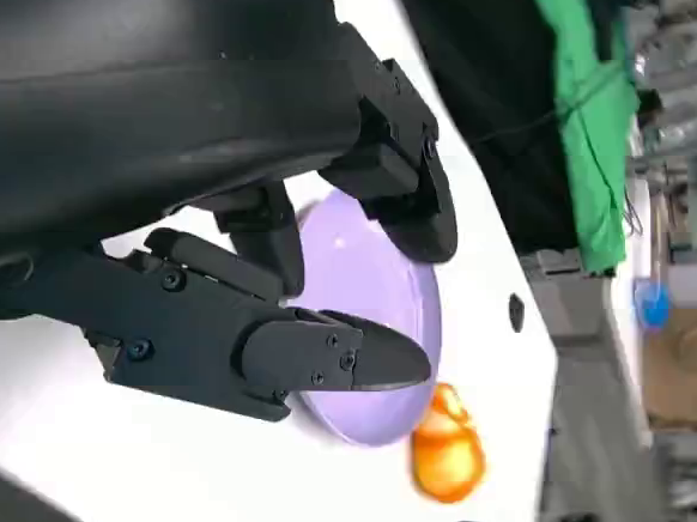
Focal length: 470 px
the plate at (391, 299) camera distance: 40.6 cm.
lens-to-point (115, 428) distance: 22.0 cm.
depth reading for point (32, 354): 19.9 cm.
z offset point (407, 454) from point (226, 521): 14.9 cm.
